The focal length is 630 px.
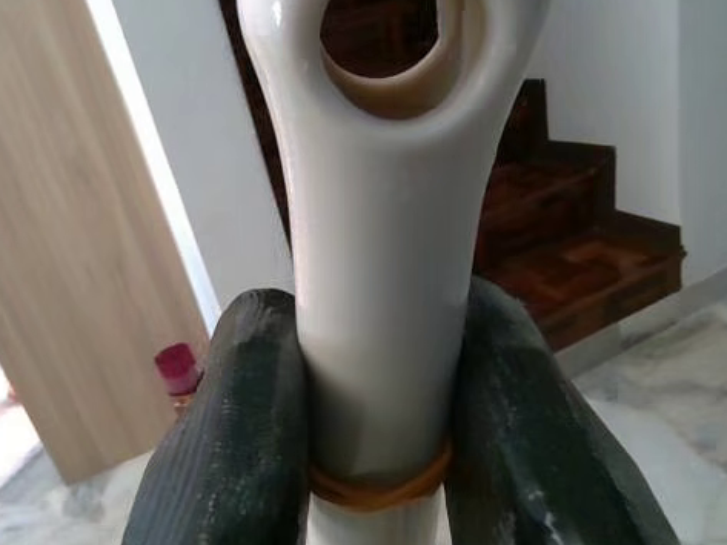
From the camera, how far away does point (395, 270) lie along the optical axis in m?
0.07

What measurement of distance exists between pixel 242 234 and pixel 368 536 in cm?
90.5

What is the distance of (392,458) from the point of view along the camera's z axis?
0.254ft

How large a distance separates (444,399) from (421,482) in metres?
0.01

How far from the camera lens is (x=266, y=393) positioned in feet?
0.21

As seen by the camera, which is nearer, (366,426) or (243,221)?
(366,426)

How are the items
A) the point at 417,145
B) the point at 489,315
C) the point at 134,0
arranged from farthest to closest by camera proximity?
the point at 134,0 > the point at 489,315 > the point at 417,145

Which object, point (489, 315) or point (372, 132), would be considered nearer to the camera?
point (372, 132)

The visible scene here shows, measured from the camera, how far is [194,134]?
89.7cm

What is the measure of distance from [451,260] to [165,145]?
0.89 m

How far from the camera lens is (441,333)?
72 mm

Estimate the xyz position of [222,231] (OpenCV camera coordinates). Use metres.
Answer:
(-0.220, -0.063, 0.954)

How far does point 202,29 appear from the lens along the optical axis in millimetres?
865

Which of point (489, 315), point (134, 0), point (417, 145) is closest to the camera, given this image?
point (417, 145)

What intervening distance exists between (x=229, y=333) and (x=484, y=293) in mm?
34

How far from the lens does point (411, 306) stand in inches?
2.69

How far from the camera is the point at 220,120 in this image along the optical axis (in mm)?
905

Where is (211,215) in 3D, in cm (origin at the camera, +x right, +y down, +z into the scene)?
(-23.3, -8.6, 94.0)

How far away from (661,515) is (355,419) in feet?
0.11

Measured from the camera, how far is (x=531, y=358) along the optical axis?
0.07 m

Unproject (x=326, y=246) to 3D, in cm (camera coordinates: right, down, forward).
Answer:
(-0.4, -0.3, 6.6)

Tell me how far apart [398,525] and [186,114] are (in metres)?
0.88
